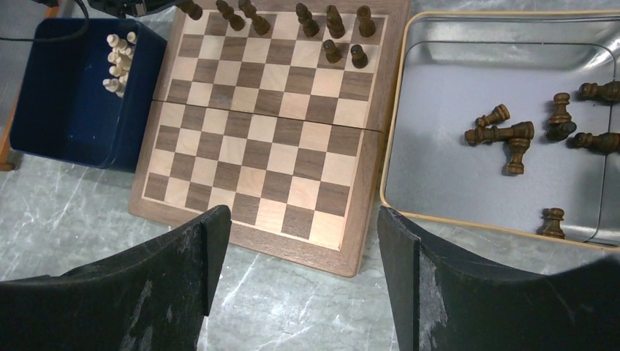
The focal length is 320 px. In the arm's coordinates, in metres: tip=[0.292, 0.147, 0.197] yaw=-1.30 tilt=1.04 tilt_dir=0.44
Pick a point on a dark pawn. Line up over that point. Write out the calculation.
Dark pawn: pixel (358, 55)
Going straight down, the gripper lands at: (358, 217)
Offset right in the image ≈ 0.007 m
Offset up in the image ≈ 0.154 m
Image right, in the arm's axes = (cos(yaw), sin(yaw)) = (cos(-1.30), sin(-1.30)) = (0.267, -0.964)
Image up, in the arm's axes = (-sin(yaw), cos(yaw)) = (0.964, 0.267)
Move = offset right * image right + offset up * image up = 0.007 * (0.267, -0.964) + 0.154 * (0.964, 0.267) = (0.150, 0.034) m
Target = tip + move = (0.292, 0.147) + (0.150, 0.034) = (0.442, 0.181) m
Distance to move = sqrt(0.150^2 + 0.034^2) = 0.154 m
Lined up to begin with (within 0.02 m)? 0.154 >= 0.02, so no
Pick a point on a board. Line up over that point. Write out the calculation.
Board: pixel (265, 131)
Going straight down, the gripper lands at: (358, 217)
Offset right in the image ≈ -0.099 m
Offset up in the image ≈ 0.094 m
Image right, in the arm's axes = (cos(yaw), sin(yaw)) = (cos(-1.30), sin(-1.30)) = (0.267, -0.964)
Image up, in the arm's axes = (-sin(yaw), cos(yaw)) = (0.964, 0.267)
Move = offset right * image right + offset up * image up = -0.099 * (0.267, -0.964) + 0.094 * (0.964, 0.267) = (0.064, 0.121) m
Target = tip + move = (0.292, 0.147) + (0.064, 0.121) = (0.356, 0.268) m
Distance to move = sqrt(0.064^2 + 0.121^2) = 0.137 m
Lined up to begin with (within 0.02 m)? 0.137 >= 0.02, so no
